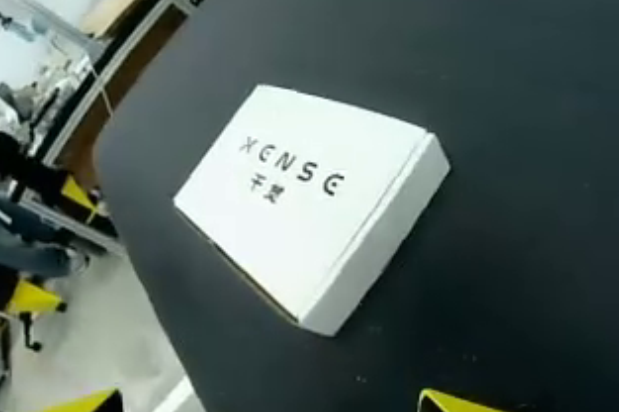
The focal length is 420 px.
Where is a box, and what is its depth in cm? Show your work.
Location: (309, 189)
Opposite edges: (245, 276), (369, 111)
Apparent span = √((369 − 245)² + (276 − 111)²) = 206 px
Real span ≈ 14.7 cm
Distance = focal length × real span / apparent span = 420 × 14.7 / 206 = 30.0 cm
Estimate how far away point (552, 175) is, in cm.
21.5
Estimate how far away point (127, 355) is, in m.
1.814
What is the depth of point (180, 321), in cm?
37.9
